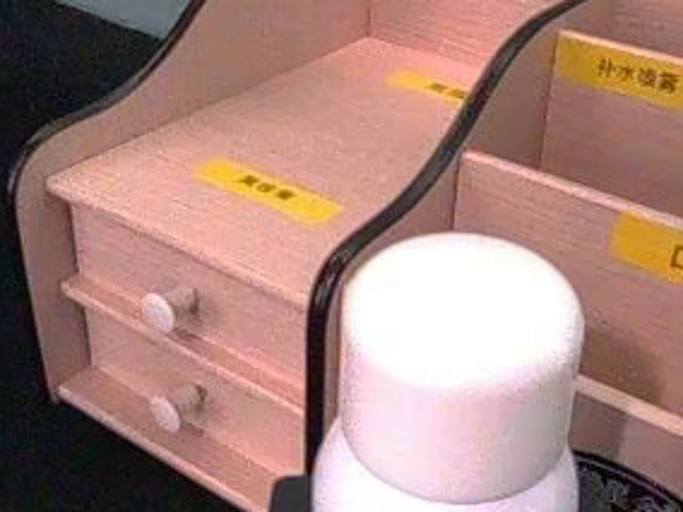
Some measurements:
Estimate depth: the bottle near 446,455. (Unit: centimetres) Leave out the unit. 12.4
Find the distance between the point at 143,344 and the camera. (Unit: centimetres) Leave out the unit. 30.6
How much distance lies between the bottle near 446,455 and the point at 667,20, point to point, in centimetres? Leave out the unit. 25.1
